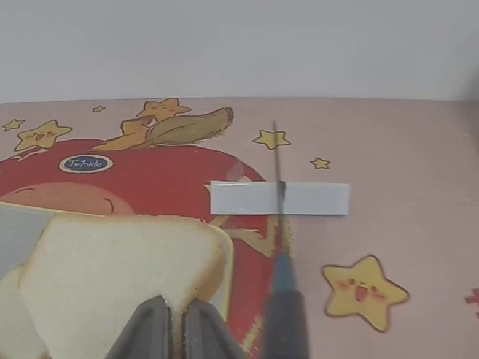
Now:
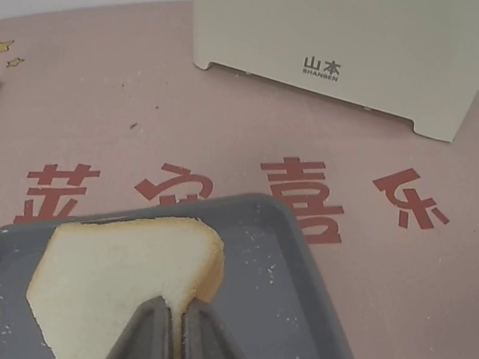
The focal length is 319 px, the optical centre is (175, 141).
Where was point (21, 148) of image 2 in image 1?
[436, 272]
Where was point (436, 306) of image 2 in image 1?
out of view
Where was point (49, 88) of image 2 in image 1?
[398, 202]
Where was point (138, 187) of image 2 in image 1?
out of view
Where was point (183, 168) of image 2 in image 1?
out of view
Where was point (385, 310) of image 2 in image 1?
out of view
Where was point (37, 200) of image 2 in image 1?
out of view
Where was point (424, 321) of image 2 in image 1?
out of view
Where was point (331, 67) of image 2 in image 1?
out of view
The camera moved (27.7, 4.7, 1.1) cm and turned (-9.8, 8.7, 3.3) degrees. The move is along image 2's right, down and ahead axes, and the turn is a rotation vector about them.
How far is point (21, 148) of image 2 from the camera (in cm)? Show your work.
Match in image 1: (436, 272)
Lens distortion: too large to triangulate
Depth by eye ≈ 21.6 cm
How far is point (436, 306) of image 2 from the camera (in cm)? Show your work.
Match in image 1: out of view, so can't triangulate
Depth by eye ≈ 11.3 cm
